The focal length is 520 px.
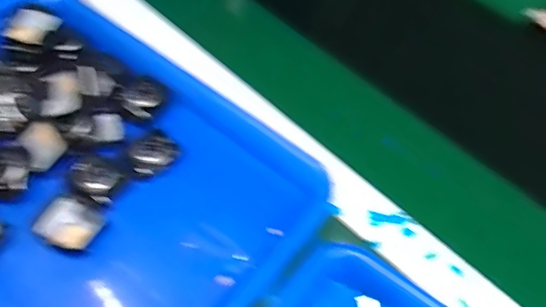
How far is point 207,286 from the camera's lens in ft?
1.171

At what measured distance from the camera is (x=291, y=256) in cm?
35.6

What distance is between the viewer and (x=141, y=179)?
0.400 m

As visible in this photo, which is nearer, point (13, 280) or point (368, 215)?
point (13, 280)

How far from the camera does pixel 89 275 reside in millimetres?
355

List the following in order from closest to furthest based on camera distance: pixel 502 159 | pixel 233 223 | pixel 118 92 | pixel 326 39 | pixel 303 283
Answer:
pixel 303 283, pixel 233 223, pixel 118 92, pixel 502 159, pixel 326 39

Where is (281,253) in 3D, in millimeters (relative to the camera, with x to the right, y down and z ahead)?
(6, 70, 362)

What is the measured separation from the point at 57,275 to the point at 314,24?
3.117 feet

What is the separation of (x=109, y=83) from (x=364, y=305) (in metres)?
0.277

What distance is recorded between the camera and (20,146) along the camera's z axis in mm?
401

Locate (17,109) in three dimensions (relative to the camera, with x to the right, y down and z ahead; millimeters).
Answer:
(-202, -35, 409)

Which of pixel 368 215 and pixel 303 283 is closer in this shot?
pixel 303 283

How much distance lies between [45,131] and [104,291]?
14.1cm

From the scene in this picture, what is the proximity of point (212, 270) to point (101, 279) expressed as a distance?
0.076m

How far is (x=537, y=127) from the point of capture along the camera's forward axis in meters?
1.032

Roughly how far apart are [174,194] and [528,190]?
880 mm

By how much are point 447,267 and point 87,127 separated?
299 mm

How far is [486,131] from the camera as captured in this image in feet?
3.651

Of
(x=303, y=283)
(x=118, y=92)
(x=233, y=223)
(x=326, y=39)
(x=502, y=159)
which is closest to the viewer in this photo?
(x=303, y=283)

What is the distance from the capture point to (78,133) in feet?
1.317

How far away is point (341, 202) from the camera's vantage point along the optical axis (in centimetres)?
41.1

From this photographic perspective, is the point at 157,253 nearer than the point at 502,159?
Yes

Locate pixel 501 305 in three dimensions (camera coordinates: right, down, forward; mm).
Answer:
(168, 111, 378)
